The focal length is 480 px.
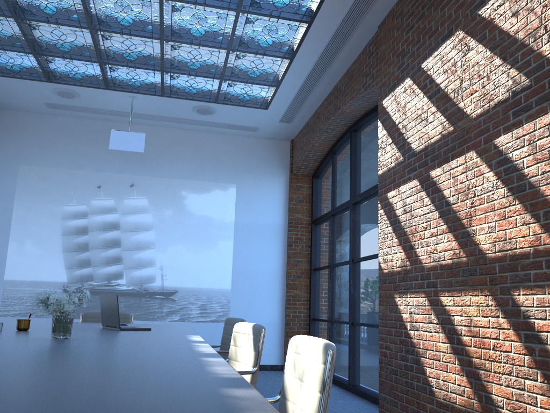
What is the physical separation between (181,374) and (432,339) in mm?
2554

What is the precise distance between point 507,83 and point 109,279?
6376 millimetres

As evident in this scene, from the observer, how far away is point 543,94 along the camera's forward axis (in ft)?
8.75

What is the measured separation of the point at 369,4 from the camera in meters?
4.66

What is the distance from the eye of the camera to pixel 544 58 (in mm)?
2676

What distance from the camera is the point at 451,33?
11.9 ft

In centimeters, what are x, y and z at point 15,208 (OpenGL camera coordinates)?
(-404, 27, -741)

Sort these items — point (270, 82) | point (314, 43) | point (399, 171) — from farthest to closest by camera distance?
1. point (270, 82)
2. point (314, 43)
3. point (399, 171)

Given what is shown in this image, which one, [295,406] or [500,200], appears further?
[500,200]

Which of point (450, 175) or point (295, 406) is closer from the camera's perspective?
point (295, 406)

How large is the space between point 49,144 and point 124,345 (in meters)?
6.21

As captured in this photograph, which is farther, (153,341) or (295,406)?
(153,341)

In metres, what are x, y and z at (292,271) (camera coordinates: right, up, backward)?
(0.31, -0.79, -8.12)

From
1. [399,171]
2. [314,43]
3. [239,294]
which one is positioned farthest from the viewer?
[239,294]

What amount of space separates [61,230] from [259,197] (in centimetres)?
325

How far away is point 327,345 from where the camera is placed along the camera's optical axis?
1.67m

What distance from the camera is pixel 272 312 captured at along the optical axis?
8038 mm

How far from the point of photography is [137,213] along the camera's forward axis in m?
7.80

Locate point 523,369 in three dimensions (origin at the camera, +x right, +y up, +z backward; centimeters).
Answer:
(139, -81, -267)

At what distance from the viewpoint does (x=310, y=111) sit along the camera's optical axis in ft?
23.8

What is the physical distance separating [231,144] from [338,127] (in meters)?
2.26

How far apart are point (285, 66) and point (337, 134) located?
1.48m

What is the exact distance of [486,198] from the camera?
3.09 metres
